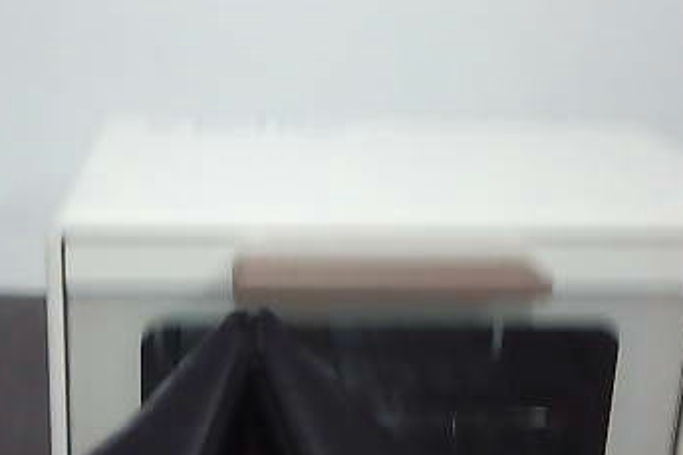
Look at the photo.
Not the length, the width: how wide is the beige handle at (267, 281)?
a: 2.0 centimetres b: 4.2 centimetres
a
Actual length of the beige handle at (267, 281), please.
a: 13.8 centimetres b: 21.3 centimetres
a
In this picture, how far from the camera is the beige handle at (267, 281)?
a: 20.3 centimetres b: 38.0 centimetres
b
